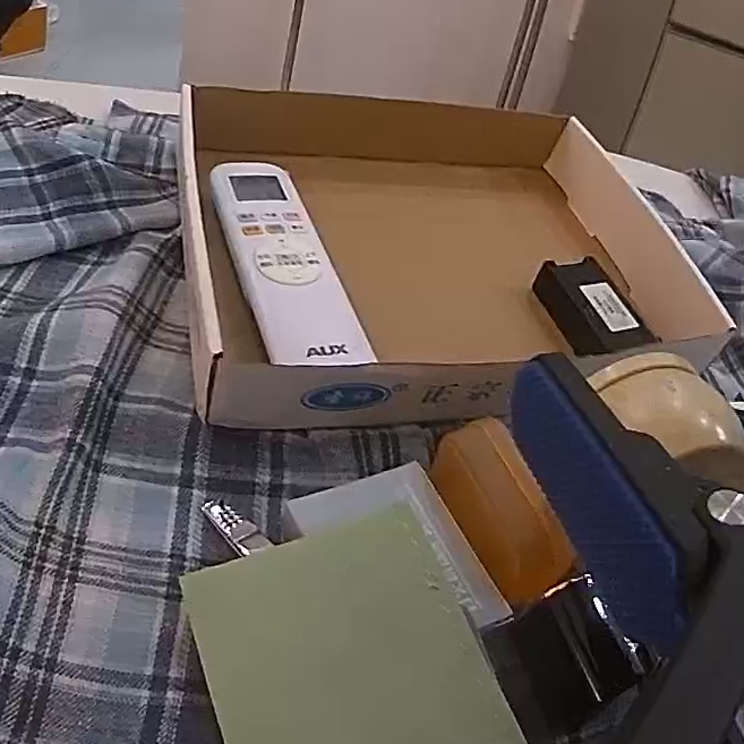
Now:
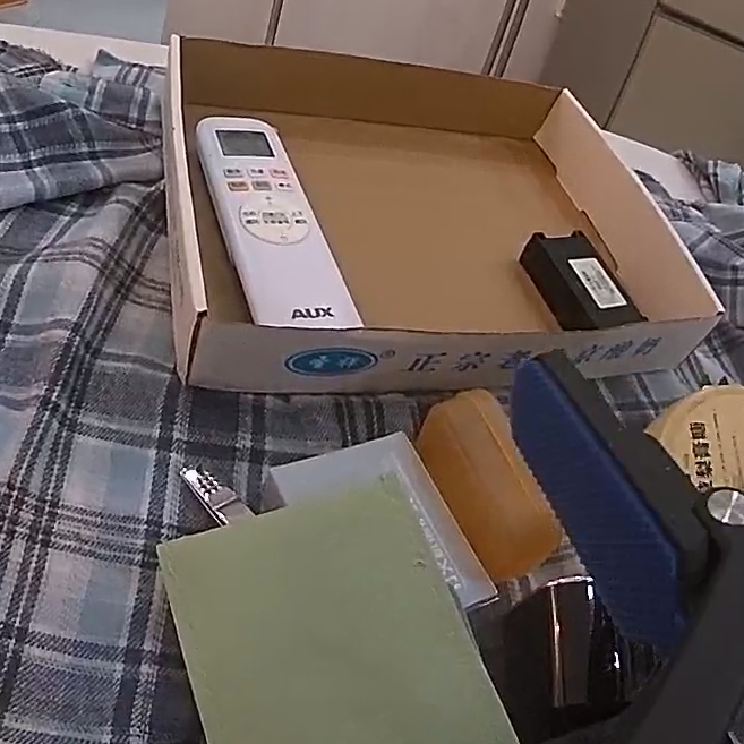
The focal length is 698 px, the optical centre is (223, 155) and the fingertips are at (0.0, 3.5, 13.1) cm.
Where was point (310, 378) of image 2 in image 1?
[327, 413]
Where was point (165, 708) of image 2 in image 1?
[190, 731]
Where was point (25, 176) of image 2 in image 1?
[45, 227]
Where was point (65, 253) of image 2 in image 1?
[85, 300]
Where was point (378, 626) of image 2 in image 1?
[393, 647]
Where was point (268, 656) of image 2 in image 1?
[287, 678]
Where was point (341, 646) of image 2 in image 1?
[357, 667]
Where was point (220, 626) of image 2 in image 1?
[238, 650]
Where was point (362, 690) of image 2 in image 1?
[379, 709]
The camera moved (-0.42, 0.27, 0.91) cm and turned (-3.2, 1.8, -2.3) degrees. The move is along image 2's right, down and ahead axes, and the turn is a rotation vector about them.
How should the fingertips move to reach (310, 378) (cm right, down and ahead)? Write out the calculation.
Same point in image 1: (327, 413)
Lens distortion: significant, but it mostly cancels in the depth
With the camera's turn undone = (327, 413) rotated by (3.2, -1.8, 2.3) degrees = (294, 372)
Shift in x = 294 - 310 = -16 px
Pixels from centre = 294 - 223 = 71 px
Depth = (focal length * move right - pixels from centre * move ahead) / shift = (698 * (-0.42) - 71 * 0.91) / (-16) = (-293.16 - 64.61) / (-16) = -357.77 / (-16) = 22.4 cm
Right of the camera ~ 2.9 cm
Down from the camera ~ 7.5 cm
Offset = (right, down, depth) - fingertips = (2.9, 7.5, 22.4) - (0.0, 3.5, 13.1) = (2.9, 4.0, 9.3) cm
If I closed now, would that point be between the fingertips? no
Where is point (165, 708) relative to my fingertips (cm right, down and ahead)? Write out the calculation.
Same point in image 1: (190, 731)
Lens distortion: too large to triangulate
Depth ~ 13.4 cm
Right of the camera ~ -1.4 cm
Down from the camera ~ 13.9 cm
Offset = (right, down, depth) - fingertips = (-1.4, 13.9, 13.4) - (0.0, 3.5, 13.1) = (-1.4, 10.4, 0.3) cm
If I closed now, would that point be between the fingertips? no
